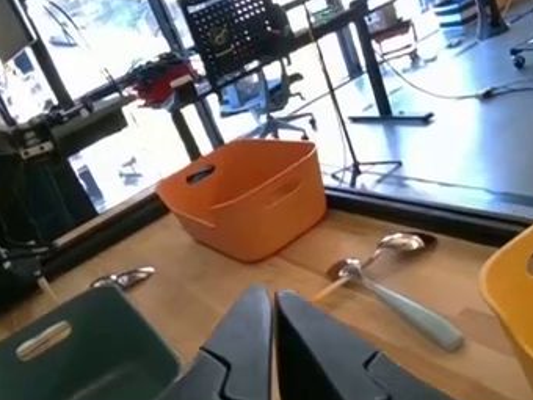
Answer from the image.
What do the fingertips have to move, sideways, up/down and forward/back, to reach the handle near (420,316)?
Right 12.1 centimeters, then down 13.4 centimeters, then forward 21.7 centimeters.
